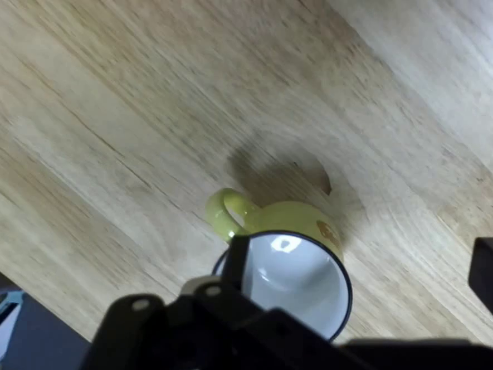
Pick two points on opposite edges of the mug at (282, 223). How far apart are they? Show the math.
True size ≈ 9.7 cm
Endpoints: (206, 211), (336, 232)
Apparent size = √((336 - 206)² + (232 - 211)²) = 132 px
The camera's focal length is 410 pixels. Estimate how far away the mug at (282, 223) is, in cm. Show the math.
Depth = focal length · true size / apparent size = 410 · 9.7 / 132 = 30.1 cm
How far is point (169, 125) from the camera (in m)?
0.330
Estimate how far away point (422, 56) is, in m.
0.296
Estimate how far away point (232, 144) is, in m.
0.329
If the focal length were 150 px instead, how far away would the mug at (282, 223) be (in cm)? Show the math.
Depth = focal length · true size / apparent size = 150 · 9.7 / 132 = 11.0 cm
